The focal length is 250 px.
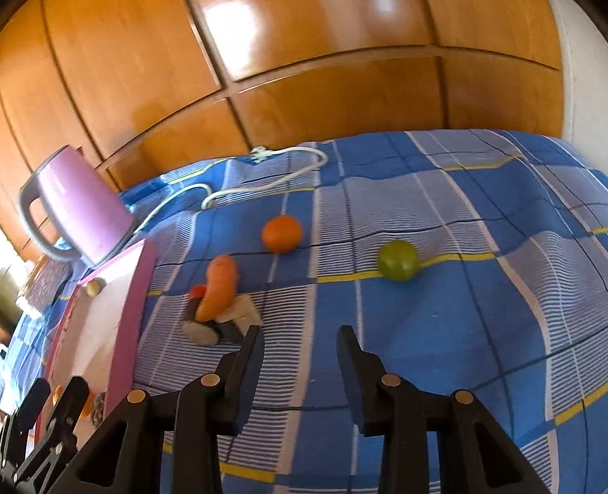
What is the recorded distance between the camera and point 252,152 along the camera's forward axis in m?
0.457

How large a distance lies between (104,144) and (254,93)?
15.71 inches

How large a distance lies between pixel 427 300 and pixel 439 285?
0.060 ft

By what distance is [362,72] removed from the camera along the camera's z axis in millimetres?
355

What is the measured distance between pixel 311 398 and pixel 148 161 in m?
0.581

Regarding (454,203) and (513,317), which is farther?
(454,203)

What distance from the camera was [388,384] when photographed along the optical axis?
0.226 feet

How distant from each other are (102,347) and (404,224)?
1.200 ft

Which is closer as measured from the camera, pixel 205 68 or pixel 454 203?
pixel 454 203

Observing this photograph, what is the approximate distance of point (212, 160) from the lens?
1.546 ft

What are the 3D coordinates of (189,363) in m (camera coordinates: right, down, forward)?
(-0.095, 0.095, 0.177)

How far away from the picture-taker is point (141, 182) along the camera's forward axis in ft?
1.688

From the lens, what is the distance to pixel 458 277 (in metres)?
0.171

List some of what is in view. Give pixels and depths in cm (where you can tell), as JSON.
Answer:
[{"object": "green fruit", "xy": [398, 261], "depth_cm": 17.7}, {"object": "red fruit", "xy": [198, 291]}, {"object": "desk", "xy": [469, 327], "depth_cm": 13.8}, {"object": "carrot", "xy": [218, 291], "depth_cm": 17.5}]

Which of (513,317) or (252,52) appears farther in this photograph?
(252,52)

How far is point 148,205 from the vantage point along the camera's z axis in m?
0.494

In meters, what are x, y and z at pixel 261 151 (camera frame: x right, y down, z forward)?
(-0.080, -0.183, 0.451)

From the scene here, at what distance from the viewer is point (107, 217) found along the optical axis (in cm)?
35.7
